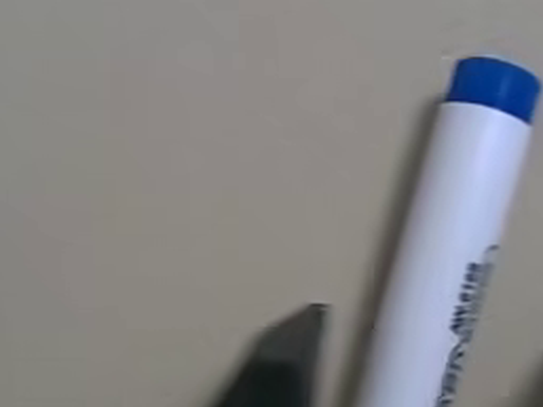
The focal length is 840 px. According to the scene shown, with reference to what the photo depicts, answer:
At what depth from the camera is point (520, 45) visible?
12.9cm

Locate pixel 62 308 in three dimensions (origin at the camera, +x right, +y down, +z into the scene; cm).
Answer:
(-3.5, 1.8, 14.5)

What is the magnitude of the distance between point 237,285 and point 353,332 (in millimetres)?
21

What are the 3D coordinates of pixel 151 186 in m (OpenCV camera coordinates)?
(-0.020, -0.002, 0.144)

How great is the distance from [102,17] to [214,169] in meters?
0.034

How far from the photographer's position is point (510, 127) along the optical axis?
0.123 metres

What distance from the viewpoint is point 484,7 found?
0.432ft

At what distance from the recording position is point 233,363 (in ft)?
0.442

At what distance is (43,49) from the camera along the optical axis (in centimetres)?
15.4

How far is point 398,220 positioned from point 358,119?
18 millimetres

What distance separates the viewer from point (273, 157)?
13.8 cm

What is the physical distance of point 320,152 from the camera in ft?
0.446

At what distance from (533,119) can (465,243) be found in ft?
0.075

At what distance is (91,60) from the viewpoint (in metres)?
0.151

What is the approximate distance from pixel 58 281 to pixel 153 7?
4.9 centimetres

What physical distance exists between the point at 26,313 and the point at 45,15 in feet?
0.171

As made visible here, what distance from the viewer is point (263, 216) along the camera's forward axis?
0.137 metres

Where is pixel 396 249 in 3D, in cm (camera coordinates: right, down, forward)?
(2.0, 0.7, 13.0)
